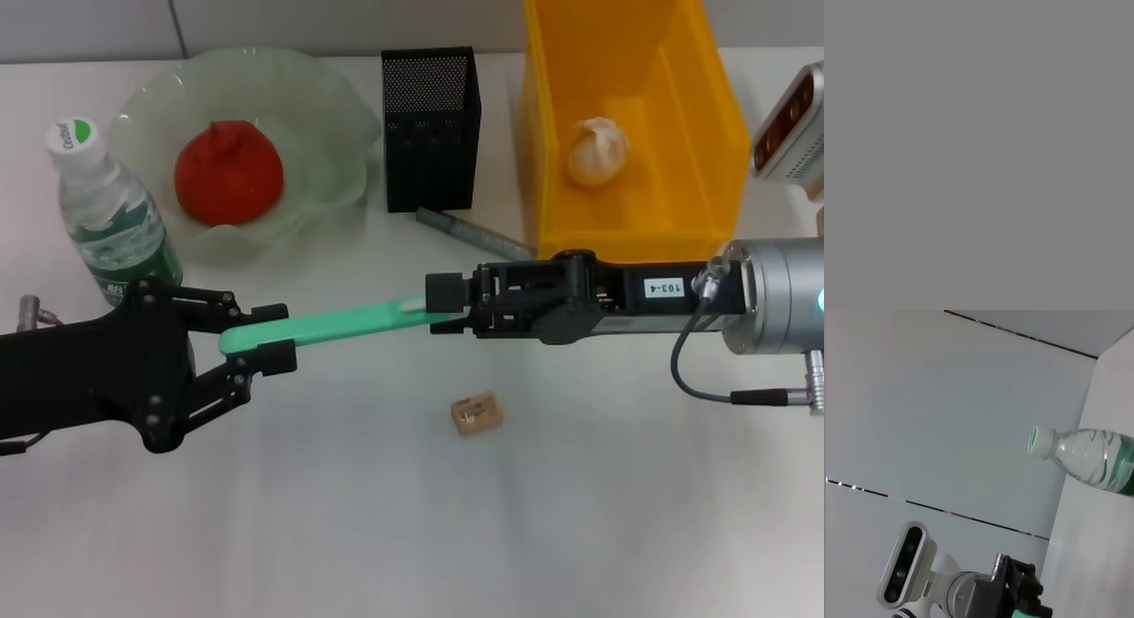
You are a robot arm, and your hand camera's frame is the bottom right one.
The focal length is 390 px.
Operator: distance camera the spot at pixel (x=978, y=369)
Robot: about 81.8 cm
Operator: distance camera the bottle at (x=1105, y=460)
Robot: about 38.0 cm
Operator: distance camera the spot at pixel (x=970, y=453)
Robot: about 82.0 cm
